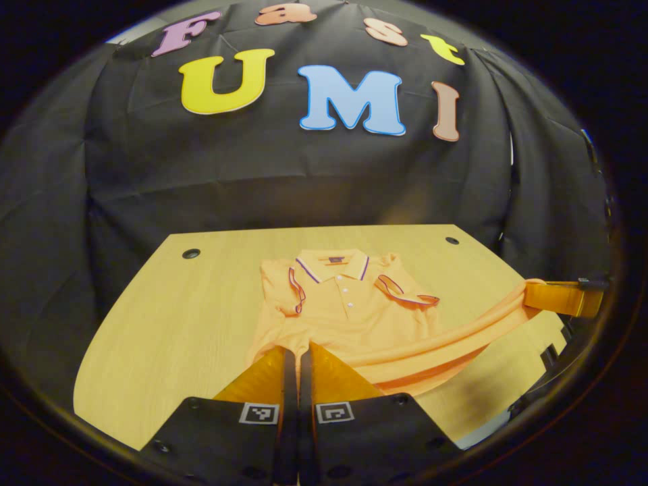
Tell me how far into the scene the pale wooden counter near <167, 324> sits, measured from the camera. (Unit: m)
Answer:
0.304
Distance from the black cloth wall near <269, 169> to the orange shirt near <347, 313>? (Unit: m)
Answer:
0.562
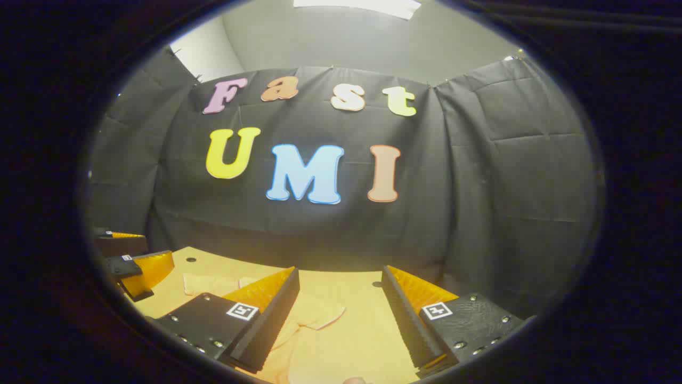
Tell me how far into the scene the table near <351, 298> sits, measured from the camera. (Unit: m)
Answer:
0.483
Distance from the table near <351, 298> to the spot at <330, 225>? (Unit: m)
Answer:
0.381
